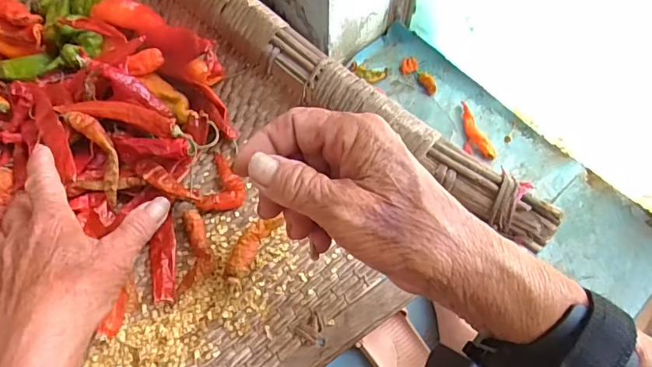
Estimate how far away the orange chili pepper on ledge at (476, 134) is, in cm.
87.7
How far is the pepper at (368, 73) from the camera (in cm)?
93.8
